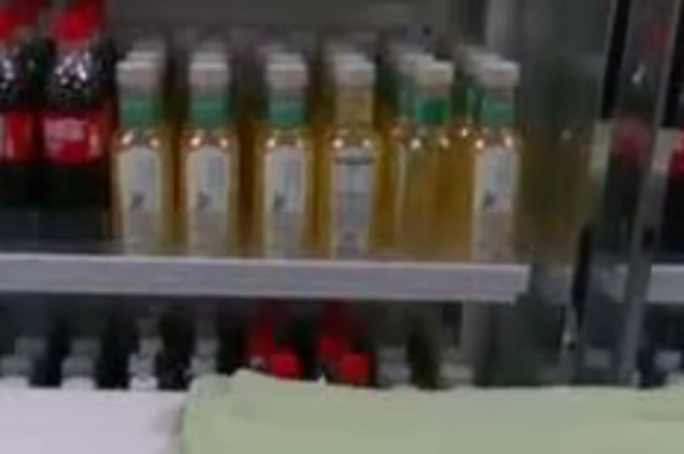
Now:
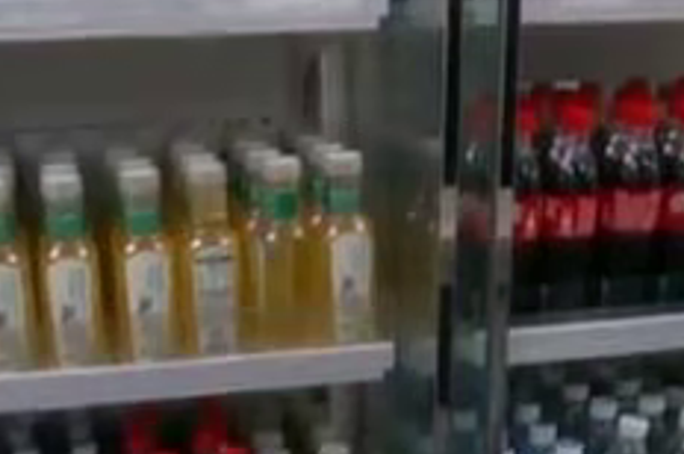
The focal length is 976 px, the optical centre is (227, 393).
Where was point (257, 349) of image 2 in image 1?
[389, 258]
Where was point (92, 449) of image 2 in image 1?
[216, 343]
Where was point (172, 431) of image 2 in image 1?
[296, 333]
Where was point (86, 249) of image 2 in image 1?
[228, 139]
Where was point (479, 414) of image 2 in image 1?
[612, 352]
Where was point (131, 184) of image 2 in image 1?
[278, 77]
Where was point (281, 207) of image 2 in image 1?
[429, 114]
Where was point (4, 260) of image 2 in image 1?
[146, 144]
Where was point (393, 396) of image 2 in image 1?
[523, 322]
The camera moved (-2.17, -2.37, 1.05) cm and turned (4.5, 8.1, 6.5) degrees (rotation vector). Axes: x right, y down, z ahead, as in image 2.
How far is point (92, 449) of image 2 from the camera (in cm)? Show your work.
Match in image 1: (216, 343)
Lens distortion: small
Corrected for the turn = (216, 343) rotated by (-4.5, -8.1, -6.5) degrees = (76, 429)
Disparity in y = 429 - 449 = -20 px
Pixels from centre = 429 - 393 = 36 px
Depth = (focal length × move down - pixels from centre × move ahead) / disparity = (976 × (-2.37) - 36 × 1.05) / (-20) = (-2313.12 - 37.8) / (-20) = -2350.92 / (-20) = 117.5 cm
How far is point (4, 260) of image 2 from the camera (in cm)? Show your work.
Match in image 1: (146, 144)
Lens distortion: small
Corrected for the turn = (146, 144) rotated by (-4.5, -8.1, -6.5) degrees = (-17, 238)
Disparity in y = 238 - 260 = -22 px
Pixels from centre = 238 - 393 = -155 px
Depth = (focal length × move down - pixels from centre × move ahead) / disparity = (976 × (-2.37) - (-155) × 1.05) / (-22) = (-2313.12 - (-162.75)) / (-22) = -2150.37 / (-22) = 97.7 cm
